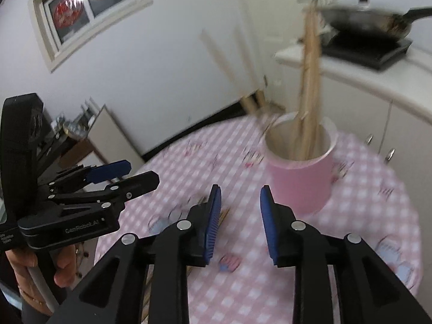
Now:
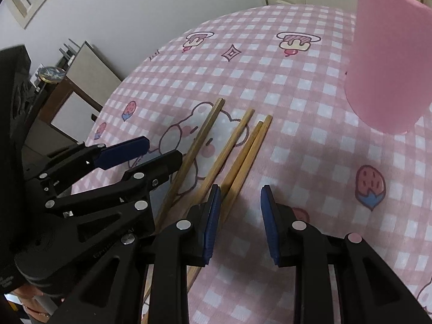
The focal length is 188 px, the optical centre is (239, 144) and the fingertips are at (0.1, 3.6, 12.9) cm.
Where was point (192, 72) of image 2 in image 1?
[190, 173]
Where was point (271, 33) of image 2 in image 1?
[241, 147]
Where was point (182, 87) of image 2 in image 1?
[183, 183]
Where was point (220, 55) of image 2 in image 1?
[207, 164]
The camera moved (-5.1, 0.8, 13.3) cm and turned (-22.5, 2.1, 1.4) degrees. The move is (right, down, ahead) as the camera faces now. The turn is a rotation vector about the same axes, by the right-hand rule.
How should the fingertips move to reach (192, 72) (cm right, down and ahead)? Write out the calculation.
Same point in image 1: (190, 173)
Lens distortion: too large to triangulate
Depth by eye ≈ 20.7 cm
Right of the camera ≈ -5.6 cm
Down from the camera ≈ -8.6 cm
From the fingertips = (right, down, depth) - fingertips = (-5.6, -8.6, 20.7) - (0.1, 3.6, 12.9) = (-5.7, -12.2, 7.8) cm
Between the fingers? no
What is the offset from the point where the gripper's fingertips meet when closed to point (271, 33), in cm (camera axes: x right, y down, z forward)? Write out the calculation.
Same point in image 1: (241, 147)
Lens distortion: too large to triangulate
Depth by eye ≈ 20.4 cm
Right of the camera ≈ 4.0 cm
Down from the camera ≈ -14.0 cm
From the fingertips = (right, down, depth) - fingertips = (4.0, -14.0, 20.4) - (0.1, 3.6, 12.9) = (3.9, -17.6, 7.5) cm
Between the fingers? no
